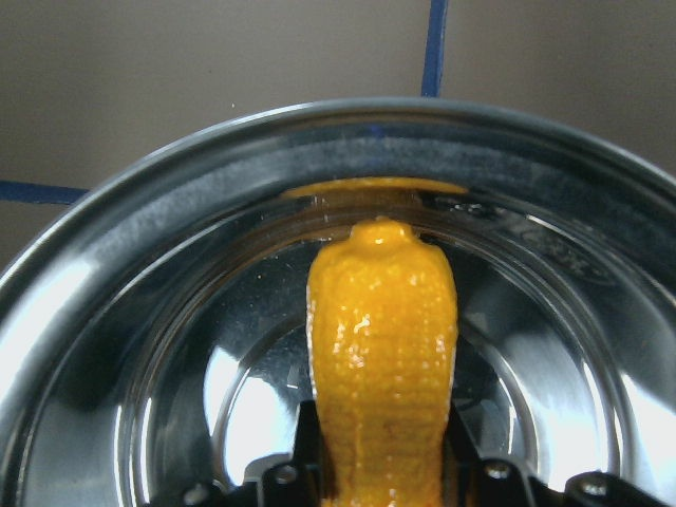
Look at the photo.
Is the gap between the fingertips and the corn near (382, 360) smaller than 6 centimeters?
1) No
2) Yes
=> 2
